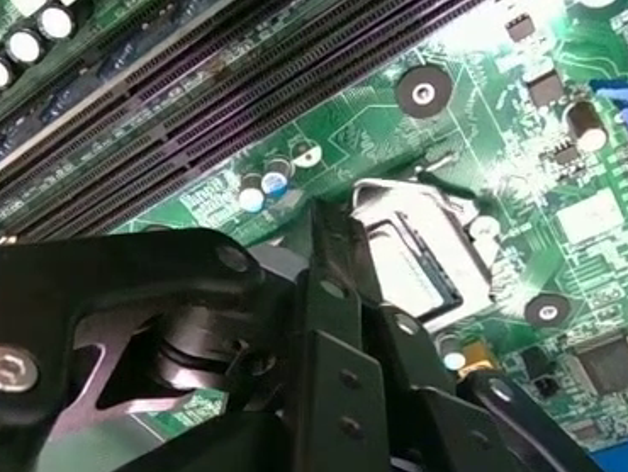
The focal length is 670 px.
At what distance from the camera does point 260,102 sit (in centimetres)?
14.8

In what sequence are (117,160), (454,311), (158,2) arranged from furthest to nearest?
(454,311), (117,160), (158,2)

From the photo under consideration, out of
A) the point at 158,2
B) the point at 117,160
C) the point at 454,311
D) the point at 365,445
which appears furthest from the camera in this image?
the point at 454,311

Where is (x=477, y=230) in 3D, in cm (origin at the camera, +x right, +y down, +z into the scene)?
(4.1, -0.1, 17.1)

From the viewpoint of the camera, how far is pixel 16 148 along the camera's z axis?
4.71 inches

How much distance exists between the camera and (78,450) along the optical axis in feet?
0.649

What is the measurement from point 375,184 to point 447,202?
1.8cm

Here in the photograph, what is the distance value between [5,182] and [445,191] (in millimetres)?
106

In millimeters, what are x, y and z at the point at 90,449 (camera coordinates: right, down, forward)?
(-70, 67, 202)

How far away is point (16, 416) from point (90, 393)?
3.0cm

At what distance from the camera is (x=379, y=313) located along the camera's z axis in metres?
0.127

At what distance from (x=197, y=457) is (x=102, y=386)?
32mm

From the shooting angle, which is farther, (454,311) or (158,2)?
(454,311)

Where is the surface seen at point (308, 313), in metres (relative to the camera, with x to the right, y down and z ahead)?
(-0.001, 0.013, 0.109)

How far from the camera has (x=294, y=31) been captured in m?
0.142

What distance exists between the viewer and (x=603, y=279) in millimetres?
184

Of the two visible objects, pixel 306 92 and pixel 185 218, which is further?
pixel 185 218

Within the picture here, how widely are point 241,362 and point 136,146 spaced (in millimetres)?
65

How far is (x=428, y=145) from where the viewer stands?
0.530ft

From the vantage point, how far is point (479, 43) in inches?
5.82

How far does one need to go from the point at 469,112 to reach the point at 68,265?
10.0 cm

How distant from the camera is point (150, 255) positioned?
0.343 feet

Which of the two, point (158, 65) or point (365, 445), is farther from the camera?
point (158, 65)
